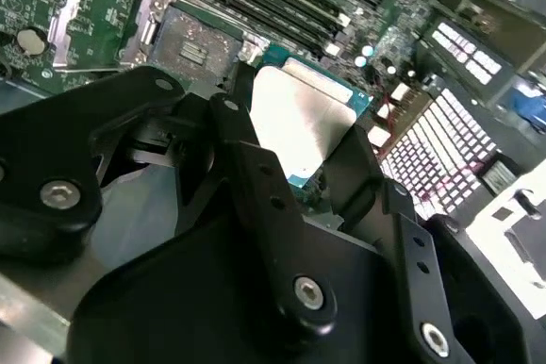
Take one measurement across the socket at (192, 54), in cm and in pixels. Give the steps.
True span ≈ 6.4 cm
Opposite edges: (184, 83), (208, 4)
Span in the image = √((208 − 184)² + (83 − 4)²) = 83 px
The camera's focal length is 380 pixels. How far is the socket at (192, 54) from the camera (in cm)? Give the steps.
Distance = focal length × true span / span in the image = 380 × 6.4 / 83 = 29.3 cm
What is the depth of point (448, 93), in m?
0.248
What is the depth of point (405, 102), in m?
0.283
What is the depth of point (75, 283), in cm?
6.0
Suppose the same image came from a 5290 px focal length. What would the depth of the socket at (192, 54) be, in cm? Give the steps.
Distance = focal length × true span / span in the image = 5290 × 6.4 / 83 = 407.9 cm
